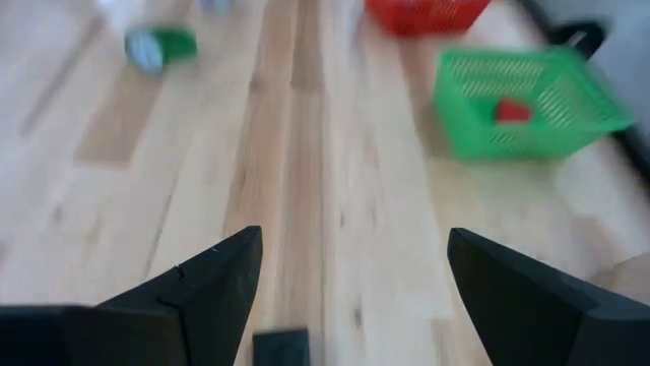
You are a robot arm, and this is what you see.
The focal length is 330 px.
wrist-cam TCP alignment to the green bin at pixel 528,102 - right 0.23 m, up 0.01 m
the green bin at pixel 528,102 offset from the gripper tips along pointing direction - 0.30 m
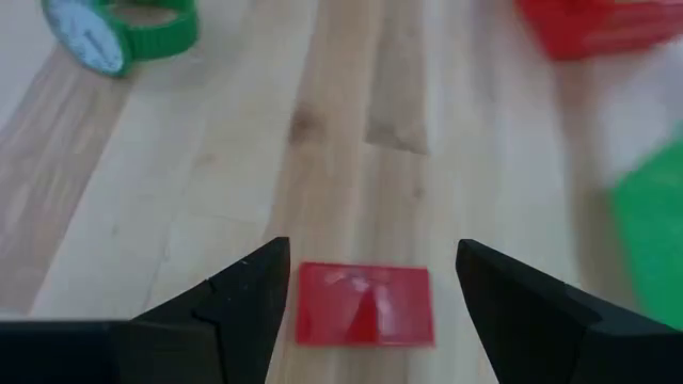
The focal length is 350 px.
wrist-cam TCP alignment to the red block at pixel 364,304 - left 0.00 m, down 0.04 m
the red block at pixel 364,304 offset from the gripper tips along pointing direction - 0.03 m
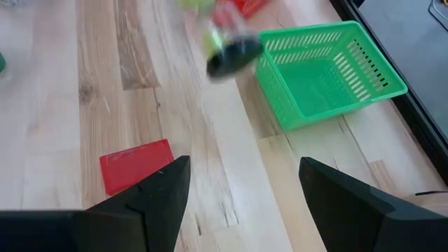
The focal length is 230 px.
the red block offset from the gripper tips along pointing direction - 0.08 m
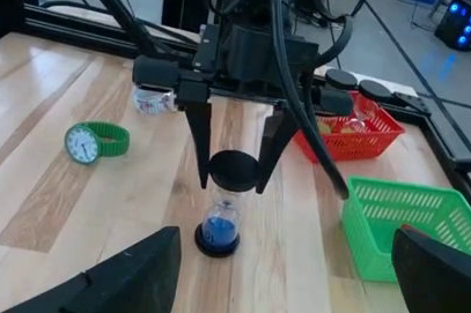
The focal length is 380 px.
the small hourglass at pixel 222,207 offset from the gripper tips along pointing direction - 0.23 m
